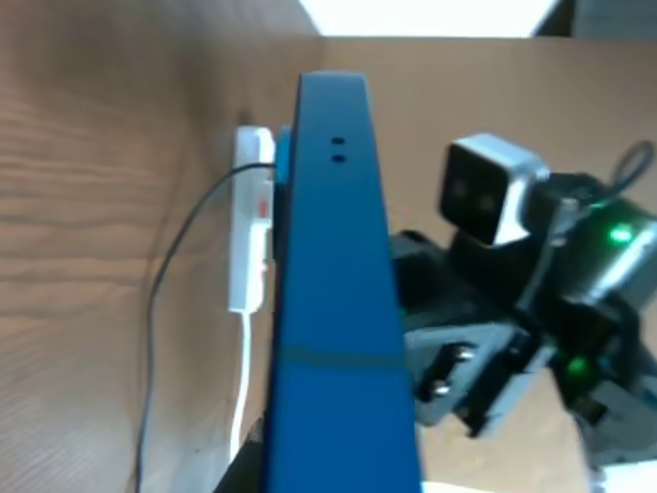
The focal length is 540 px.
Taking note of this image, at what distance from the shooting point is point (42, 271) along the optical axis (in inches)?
11.39

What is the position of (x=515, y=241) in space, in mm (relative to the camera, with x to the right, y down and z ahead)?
(95, -2, 278)

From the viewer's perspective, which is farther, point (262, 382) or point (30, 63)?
point (262, 382)

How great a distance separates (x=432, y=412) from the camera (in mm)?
243

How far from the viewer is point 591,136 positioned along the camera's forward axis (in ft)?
2.87

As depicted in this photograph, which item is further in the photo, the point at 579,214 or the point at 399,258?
the point at 579,214

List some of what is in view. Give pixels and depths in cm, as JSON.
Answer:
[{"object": "small white power strip", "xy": [254, 216], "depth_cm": 57.0}]

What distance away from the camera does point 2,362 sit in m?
0.26

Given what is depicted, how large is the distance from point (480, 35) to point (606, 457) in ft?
2.47

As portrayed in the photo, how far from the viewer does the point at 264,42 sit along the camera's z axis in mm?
651

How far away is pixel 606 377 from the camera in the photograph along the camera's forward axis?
0.31 m

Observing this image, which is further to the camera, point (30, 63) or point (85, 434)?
point (85, 434)

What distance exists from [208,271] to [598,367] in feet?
1.17

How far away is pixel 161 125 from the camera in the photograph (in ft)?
1.36

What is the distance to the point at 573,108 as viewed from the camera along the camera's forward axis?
0.87m

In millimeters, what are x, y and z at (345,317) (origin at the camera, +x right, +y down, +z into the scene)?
(2, 9, 70)

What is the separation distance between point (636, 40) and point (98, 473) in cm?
93.1

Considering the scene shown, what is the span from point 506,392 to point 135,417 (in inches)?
11.22
